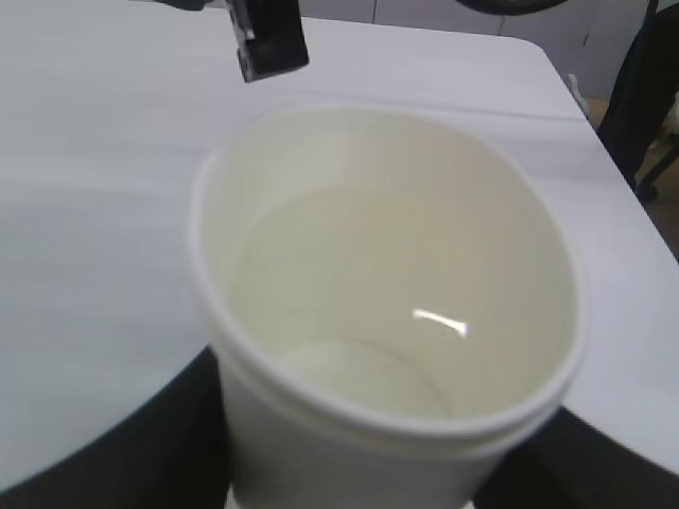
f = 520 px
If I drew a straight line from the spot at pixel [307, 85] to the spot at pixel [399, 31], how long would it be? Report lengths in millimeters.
149 millimeters.
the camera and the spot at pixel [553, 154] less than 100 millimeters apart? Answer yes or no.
No.
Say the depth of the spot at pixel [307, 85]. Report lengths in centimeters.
38.6 centimeters.
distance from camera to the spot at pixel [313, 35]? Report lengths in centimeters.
46.1 centimeters.
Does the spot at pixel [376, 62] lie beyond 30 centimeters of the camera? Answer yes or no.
Yes.
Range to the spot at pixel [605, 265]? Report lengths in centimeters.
25.8 centimeters.
